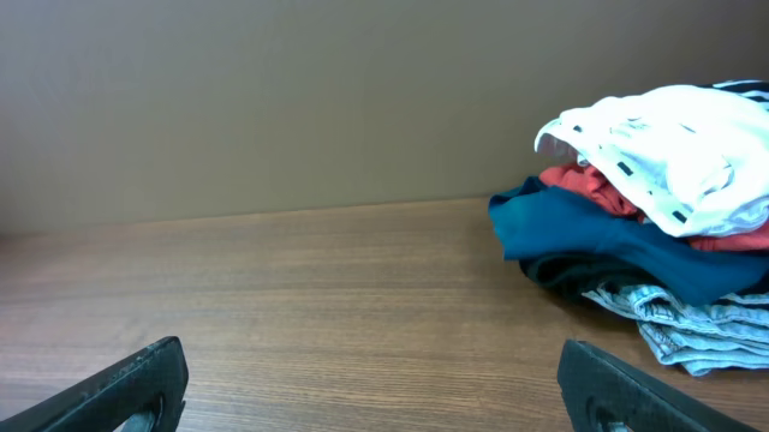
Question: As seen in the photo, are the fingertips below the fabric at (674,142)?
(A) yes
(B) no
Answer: (A)

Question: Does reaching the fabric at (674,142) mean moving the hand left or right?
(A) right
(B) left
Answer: (A)

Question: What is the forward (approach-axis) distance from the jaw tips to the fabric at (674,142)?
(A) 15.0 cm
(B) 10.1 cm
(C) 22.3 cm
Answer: (C)

